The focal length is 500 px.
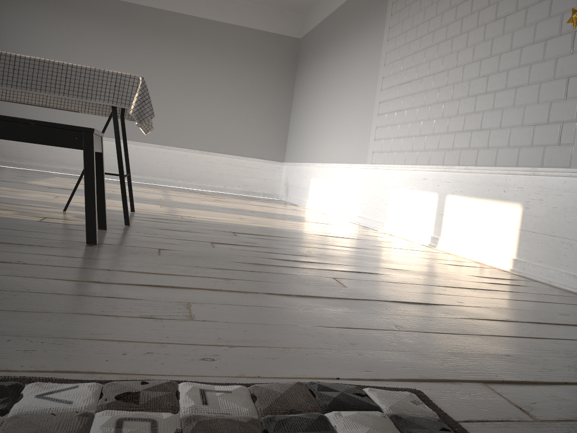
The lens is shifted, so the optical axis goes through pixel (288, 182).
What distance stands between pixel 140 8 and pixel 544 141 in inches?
251

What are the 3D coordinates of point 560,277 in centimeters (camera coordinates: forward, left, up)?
(249, -136, -48)

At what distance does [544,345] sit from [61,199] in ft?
10.4

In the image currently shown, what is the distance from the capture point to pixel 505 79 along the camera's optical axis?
307cm

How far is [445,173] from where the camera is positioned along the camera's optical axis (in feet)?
11.8

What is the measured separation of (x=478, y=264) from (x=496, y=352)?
6.06 feet

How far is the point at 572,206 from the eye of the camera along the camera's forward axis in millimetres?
2492

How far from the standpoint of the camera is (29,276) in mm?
1382

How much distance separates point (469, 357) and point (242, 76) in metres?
7.09

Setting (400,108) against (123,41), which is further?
(123,41)

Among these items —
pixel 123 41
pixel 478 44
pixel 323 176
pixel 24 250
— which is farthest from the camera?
pixel 123 41

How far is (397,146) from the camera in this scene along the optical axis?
14.2 feet

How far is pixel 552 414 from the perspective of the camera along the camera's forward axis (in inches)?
35.8

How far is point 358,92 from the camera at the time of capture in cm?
543

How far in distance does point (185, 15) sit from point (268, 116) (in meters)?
1.98

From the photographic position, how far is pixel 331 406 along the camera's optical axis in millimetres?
752

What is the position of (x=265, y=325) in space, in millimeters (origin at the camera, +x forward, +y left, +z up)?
(1216, 56, -348)

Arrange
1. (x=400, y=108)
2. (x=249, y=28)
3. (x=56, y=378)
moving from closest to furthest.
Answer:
(x=56, y=378)
(x=400, y=108)
(x=249, y=28)

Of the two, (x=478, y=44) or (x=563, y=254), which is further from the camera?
(x=478, y=44)

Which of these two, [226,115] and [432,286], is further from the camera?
[226,115]

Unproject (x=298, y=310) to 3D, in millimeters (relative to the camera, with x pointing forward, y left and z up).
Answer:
(1396, -28, -358)

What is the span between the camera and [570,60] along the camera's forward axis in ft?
8.50

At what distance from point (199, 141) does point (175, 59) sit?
129cm
